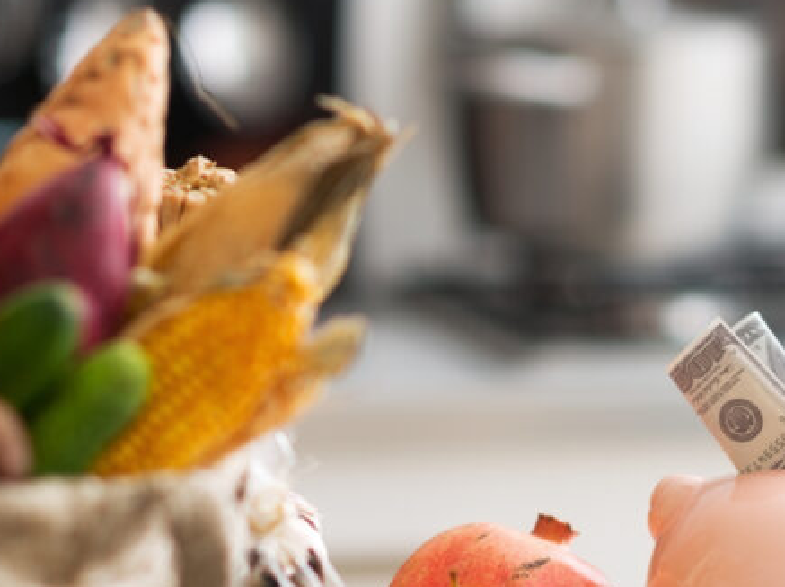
**Question:** please estimate depth for the spot at pixel (148, 417)
Reply in plain English.
**Answer:** Somewhere near 830 millimeters.

**Question:** please estimate depth for the purple sweet potato at (54, 250)
Reply in plain English.
**Answer:** Somewhere near 823 millimeters.

**Question:** please estimate depth for the dollar bill at (746, 404)
Reply in plain English.
**Answer:** Somewhere near 1013 millimeters.

**Question:** please estimate depth for the corn cob at (227, 370)
Reply in plain English.
**Answer:** Somewhere near 831 millimeters.

**Question:** please estimate depth for the spot at pixel (732, 415)
Reply in plain English.
**Answer:** Somewhere near 1016 millimeters.

**Question:** please estimate depth for the spot at pixel (277, 340)
Reply in plain English.
**Answer:** Somewhere near 836 millimeters.

